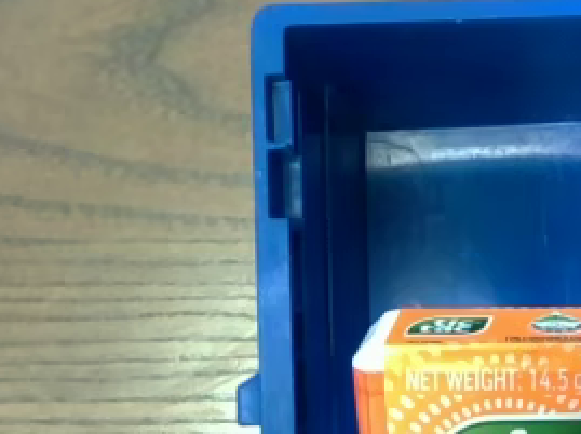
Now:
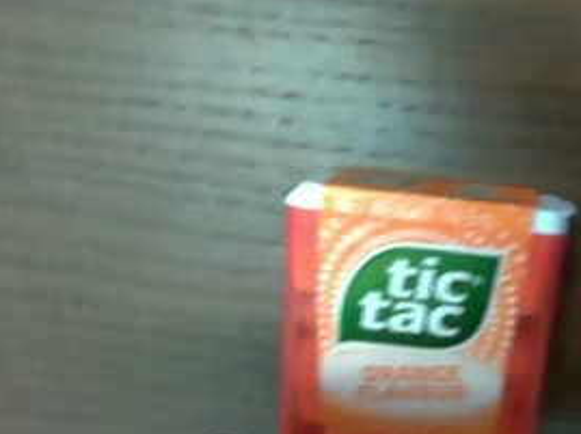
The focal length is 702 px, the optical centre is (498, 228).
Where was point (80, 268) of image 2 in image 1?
out of view
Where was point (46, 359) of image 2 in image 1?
out of view
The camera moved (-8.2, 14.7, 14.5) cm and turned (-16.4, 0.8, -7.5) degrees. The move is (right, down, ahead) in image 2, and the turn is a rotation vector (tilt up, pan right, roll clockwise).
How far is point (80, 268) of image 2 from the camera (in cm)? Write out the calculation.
In image 1: out of view, so can't triangulate
Estimated depth ≈ 10.6 cm
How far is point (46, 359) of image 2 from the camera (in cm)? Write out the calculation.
In image 1: out of view, so can't triangulate
Estimated depth ≈ 10.9 cm
